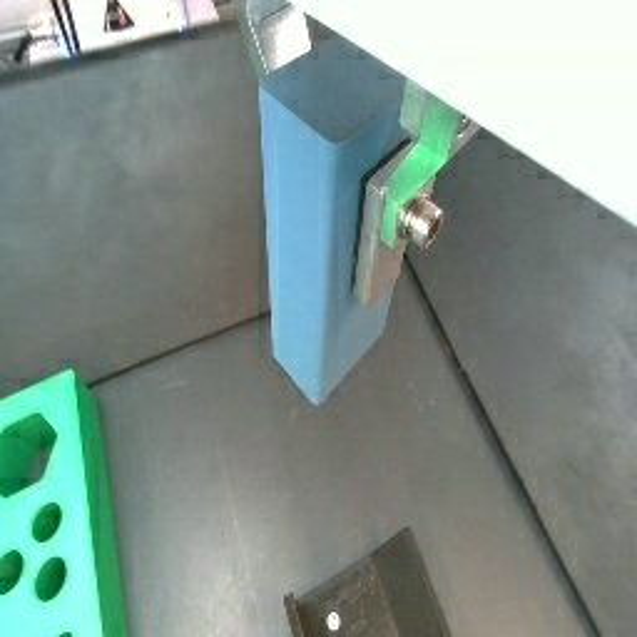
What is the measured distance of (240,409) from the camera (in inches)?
15.13

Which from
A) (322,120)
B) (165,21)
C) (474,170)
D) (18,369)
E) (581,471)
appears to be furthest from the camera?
(165,21)

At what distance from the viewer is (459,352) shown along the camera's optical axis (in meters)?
0.404

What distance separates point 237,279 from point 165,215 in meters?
0.084

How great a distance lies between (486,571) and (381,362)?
16.9 cm

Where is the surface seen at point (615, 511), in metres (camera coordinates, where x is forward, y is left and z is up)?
(0.307, -0.243, -0.114)

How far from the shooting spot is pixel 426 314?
43.5cm

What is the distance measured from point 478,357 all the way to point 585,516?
13.2cm

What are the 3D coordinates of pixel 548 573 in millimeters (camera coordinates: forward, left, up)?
(331, -204, -162)

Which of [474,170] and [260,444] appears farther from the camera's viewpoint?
[474,170]

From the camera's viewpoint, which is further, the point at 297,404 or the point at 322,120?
the point at 297,404

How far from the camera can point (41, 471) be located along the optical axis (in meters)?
0.350

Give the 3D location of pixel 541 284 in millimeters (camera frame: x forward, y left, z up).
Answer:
(361, -215, 26)

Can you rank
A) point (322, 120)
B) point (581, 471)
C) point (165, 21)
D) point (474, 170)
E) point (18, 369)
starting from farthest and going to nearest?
point (165, 21) → point (474, 170) → point (18, 369) → point (581, 471) → point (322, 120)

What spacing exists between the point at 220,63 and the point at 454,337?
1.012 feet

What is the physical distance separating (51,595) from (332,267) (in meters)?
0.296

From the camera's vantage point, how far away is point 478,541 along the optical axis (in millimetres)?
340

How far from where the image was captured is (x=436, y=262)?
0.433 m

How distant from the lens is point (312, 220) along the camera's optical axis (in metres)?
0.135

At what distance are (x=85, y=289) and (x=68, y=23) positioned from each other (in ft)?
0.804

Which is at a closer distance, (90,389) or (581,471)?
(581,471)

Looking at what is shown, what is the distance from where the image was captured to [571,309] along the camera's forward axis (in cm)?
34.3

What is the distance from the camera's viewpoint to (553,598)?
1.061 feet
